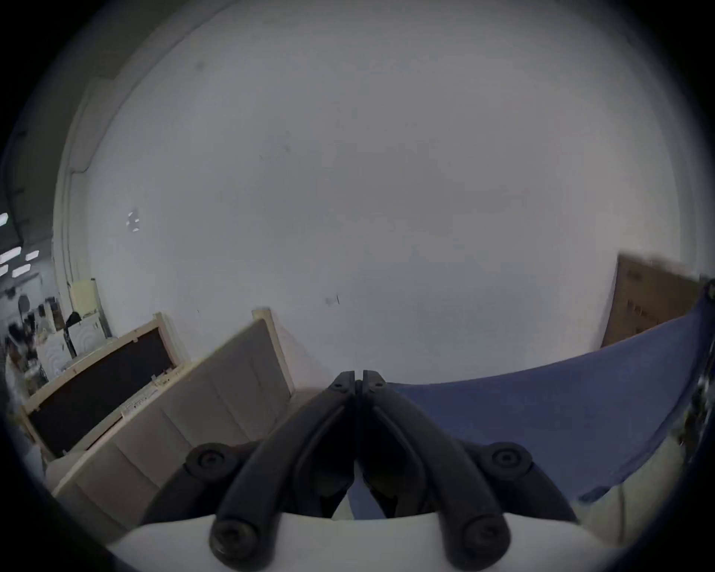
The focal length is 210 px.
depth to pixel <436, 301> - 24.7 inches.
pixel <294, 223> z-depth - 25.7 inches.
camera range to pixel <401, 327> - 26.6 inches.
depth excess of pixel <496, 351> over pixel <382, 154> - 3.6 inches.
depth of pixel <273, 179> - 24.5 inches.
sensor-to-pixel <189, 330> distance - 37.6 inches.
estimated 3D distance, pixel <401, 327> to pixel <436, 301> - 5.7 inches.
